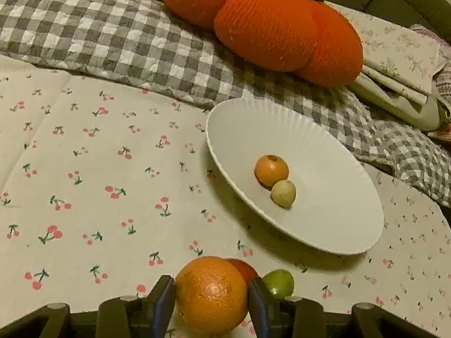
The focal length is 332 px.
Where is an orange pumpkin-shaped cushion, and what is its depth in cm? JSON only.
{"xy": [261, 13], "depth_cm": 33.6}
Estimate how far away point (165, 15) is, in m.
0.386
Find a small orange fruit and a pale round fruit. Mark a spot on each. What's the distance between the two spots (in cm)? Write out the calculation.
Small orange fruit: pixel (270, 170), depth ≈ 32.0 cm
Pale round fruit: pixel (283, 193), depth ≈ 30.9 cm
Offset in the image plane ≈ 2.4 cm
Depth offset = 32.0 - 30.9 = 1.1 cm
Straight-line distance = sqrt(offset in the image plane^2 + depth offset^2) = sqrt(2.4^2 + 1.1^2) = 2.6 cm
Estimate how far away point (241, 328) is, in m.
0.224
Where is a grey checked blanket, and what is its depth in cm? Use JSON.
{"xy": [60, 18], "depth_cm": 31.3}
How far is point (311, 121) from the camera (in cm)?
39.5
